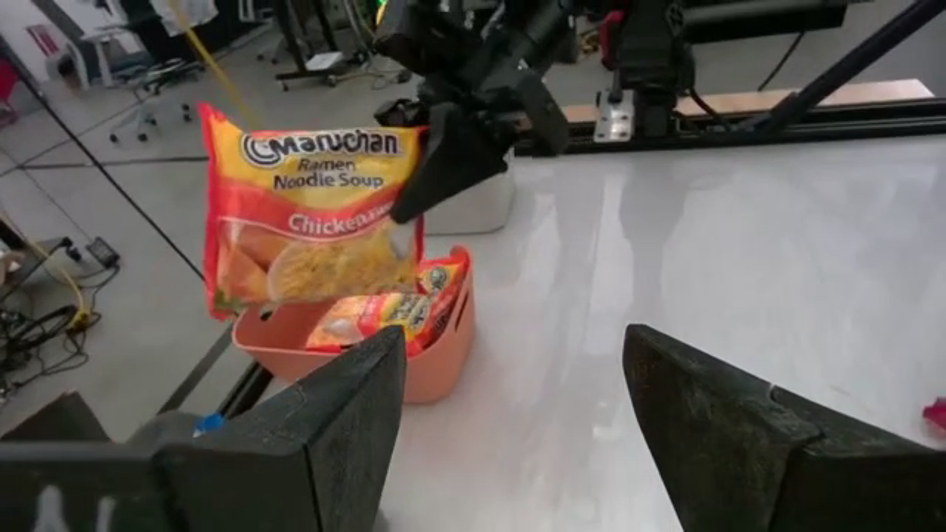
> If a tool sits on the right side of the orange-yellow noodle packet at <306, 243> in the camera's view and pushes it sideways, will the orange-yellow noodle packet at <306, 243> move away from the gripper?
Yes.
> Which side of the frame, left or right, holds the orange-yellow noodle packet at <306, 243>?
Left.
